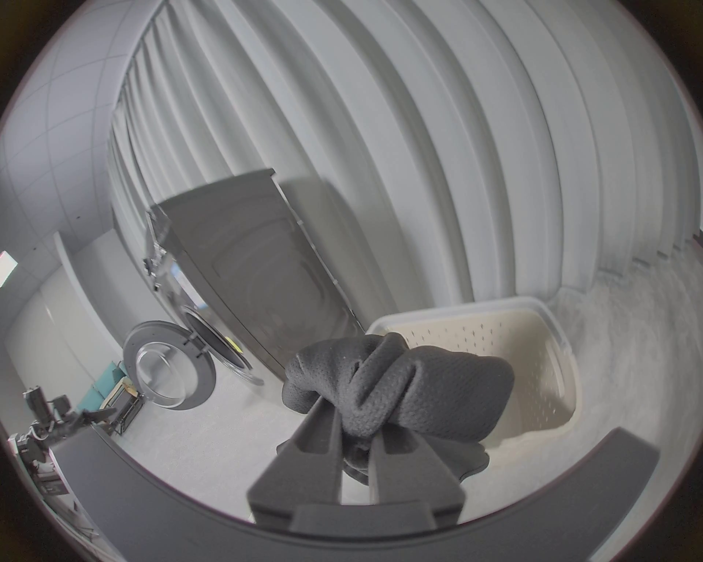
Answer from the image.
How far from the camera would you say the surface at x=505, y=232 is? approx. 20.1 in
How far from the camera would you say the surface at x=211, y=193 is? approx. 14.5 in
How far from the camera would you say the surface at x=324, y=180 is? approx. 25.9 in
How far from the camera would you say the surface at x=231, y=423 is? approx. 30.4 in
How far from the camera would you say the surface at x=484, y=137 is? approx. 15.4 in
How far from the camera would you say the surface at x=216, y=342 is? approx. 26.0 in
